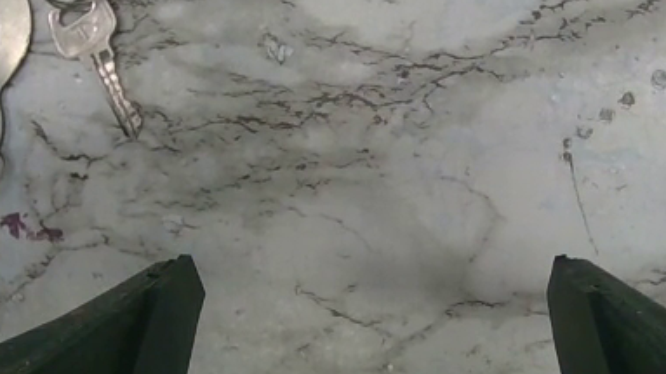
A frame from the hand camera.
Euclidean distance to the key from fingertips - 14.8 cm
